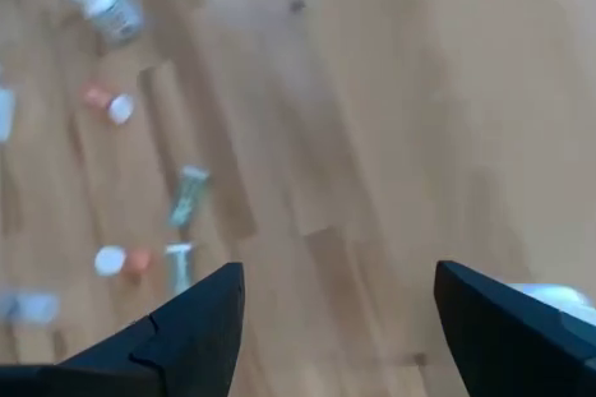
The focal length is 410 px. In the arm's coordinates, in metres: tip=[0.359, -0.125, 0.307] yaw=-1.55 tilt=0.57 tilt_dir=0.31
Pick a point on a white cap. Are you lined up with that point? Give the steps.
White cap: pixel (110, 259)
Going straight down, the gripper lands at: (373, 282)
Gap right in the image ≈ -0.289 m
Gap up in the image ≈ 0.024 m
Image right, in the arm's axes = (cos(yaw), sin(yaw)) = (cos(-1.55), sin(-1.55)) = (0.021, -1.000)
Image up, in the arm's axes = (-sin(yaw), cos(yaw)) = (1.000, 0.021)
Move = gap right × image right + gap up × image up = -0.289 × (0.021, -1.000) + 0.024 × (1.000, 0.021) = (0.018, 0.290) m
New position = tip + move = (0.359, -0.125) + (0.018, 0.290) = (0.377, 0.165) m
Length of the move = √(0.018² + 0.290²) = 0.291 m
Lined up (within 0.02 m)? 0.291 ≥ 0.02, so no
